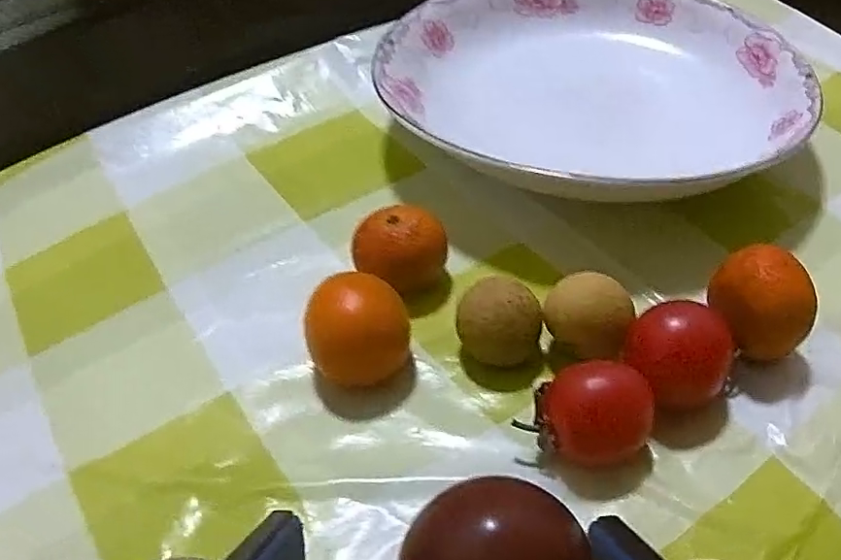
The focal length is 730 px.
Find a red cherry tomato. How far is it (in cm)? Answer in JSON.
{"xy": [595, 407], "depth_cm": 17.7}
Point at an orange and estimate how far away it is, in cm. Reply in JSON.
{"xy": [763, 288], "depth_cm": 19.1}
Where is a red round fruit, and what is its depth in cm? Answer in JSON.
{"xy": [677, 345], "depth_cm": 18.6}
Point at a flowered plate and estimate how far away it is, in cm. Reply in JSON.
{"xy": [601, 87], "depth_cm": 30.2}
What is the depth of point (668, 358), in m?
0.186
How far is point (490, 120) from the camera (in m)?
0.286
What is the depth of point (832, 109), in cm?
29.8
